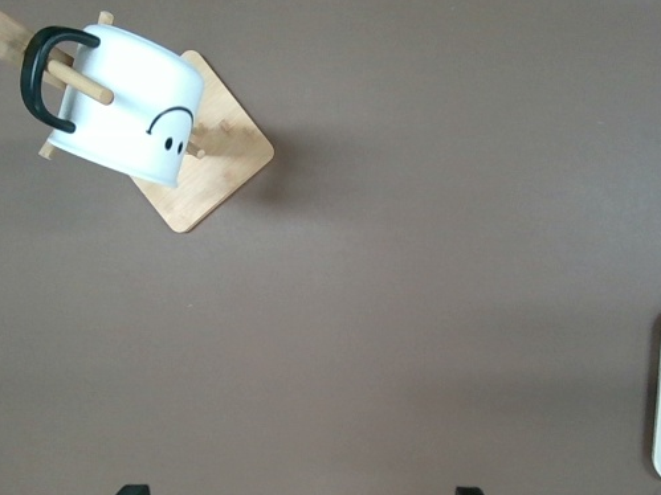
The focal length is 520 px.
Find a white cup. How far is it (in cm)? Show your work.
Location: (138, 135)
Edge pixels: (86, 159), (131, 33)
Apparent size = √((131 - 86)² + (159 - 33)²) = 134 px
True size ≈ 8.6 cm
Distance = focal length · true size / apparent size = 520 · 8.6 / 134 = 33.4 cm
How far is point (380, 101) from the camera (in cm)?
60.1
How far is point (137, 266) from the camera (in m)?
0.653
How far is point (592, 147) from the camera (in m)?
0.586
